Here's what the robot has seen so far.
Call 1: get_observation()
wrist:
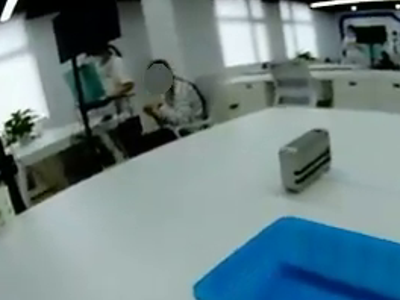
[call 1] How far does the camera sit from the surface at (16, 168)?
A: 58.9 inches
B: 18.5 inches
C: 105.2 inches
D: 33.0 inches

D

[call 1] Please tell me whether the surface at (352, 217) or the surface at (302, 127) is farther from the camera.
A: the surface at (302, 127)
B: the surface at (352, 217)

A

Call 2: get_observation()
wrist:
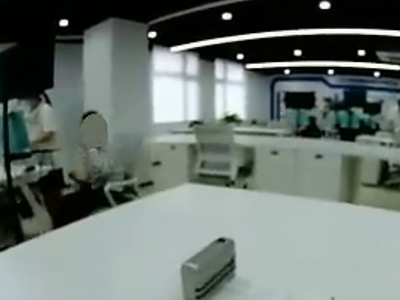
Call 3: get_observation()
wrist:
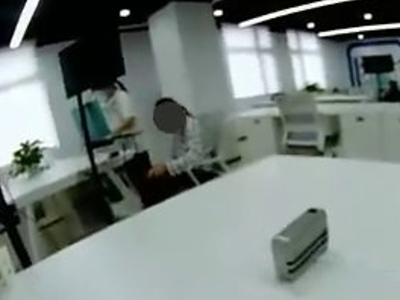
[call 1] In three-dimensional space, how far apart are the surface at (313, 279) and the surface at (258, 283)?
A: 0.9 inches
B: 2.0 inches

B

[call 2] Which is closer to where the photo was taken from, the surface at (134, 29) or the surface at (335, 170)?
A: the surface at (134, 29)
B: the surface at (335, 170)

B

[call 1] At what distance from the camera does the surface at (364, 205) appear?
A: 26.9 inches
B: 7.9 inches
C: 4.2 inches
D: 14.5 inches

D

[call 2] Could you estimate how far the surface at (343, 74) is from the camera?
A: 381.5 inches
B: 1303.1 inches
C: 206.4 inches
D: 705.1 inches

C

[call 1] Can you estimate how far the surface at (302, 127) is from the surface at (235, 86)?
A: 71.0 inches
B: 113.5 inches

B

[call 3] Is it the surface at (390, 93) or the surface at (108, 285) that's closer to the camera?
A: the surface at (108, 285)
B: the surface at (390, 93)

A

